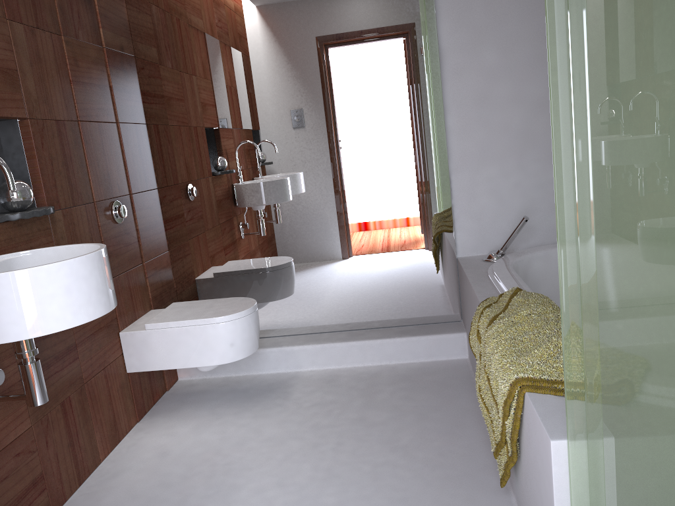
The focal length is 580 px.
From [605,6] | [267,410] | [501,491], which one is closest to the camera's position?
[605,6]

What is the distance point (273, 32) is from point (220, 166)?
679 millimetres

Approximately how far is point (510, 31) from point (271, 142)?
1.21 metres

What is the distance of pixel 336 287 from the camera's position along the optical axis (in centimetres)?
293

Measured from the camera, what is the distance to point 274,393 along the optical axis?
2640 mm

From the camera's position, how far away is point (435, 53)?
8.77 feet

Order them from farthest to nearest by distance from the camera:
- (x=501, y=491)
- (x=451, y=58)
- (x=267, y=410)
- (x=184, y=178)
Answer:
(x=184, y=178)
(x=451, y=58)
(x=267, y=410)
(x=501, y=491)

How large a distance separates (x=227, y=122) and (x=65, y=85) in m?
0.79

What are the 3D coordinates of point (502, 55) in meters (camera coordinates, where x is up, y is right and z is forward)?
(0.90, 0.75, 2.67)

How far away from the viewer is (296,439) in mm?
2197

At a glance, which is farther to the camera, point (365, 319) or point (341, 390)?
point (365, 319)

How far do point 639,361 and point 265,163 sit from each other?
7.40ft

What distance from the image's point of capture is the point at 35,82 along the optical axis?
2021 millimetres

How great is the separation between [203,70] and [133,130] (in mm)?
439

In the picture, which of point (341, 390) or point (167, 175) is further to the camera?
point (167, 175)

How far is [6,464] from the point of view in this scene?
1.70 meters

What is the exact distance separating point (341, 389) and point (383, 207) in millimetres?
887

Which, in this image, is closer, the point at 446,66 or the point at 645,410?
the point at 645,410

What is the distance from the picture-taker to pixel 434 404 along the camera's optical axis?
2.34 m

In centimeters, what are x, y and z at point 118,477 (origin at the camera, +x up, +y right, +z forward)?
(-80, -78, 208)

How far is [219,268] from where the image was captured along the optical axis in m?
2.97

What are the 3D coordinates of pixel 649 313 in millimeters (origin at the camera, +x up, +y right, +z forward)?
(-77, 401, 751)

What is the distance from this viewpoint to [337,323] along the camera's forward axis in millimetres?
2970
